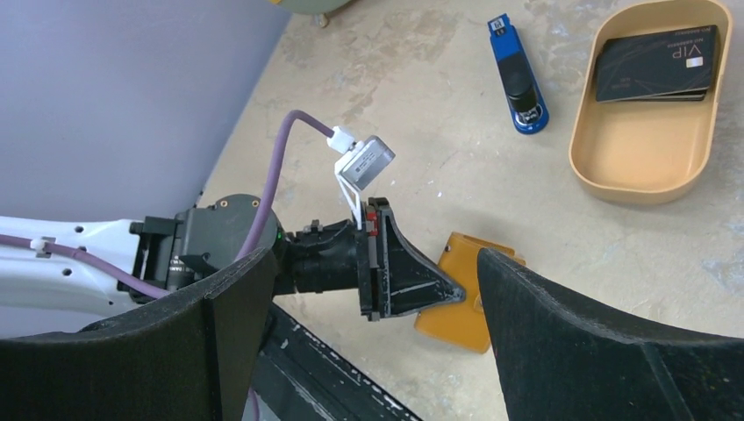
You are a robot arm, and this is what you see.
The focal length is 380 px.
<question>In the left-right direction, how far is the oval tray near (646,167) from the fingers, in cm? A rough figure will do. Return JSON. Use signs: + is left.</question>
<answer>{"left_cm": -25}</answer>
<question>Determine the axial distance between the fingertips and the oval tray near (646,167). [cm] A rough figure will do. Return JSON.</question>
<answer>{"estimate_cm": 17}</answer>
